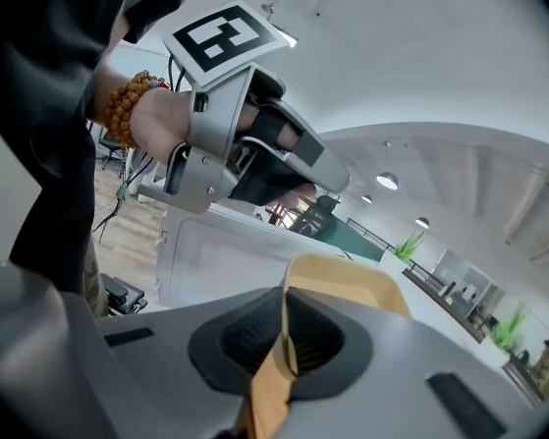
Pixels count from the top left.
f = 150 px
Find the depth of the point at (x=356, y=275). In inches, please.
Looks like 6.0 in.
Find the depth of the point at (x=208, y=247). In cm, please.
Looks like 22.5 cm.
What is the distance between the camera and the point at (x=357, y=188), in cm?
Around 517.9 cm.
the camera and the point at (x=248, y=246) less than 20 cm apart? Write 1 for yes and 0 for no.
0
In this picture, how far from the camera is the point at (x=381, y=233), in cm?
Depth: 459.0 cm.
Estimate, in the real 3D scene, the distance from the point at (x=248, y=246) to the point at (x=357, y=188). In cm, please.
About 604.0 cm.
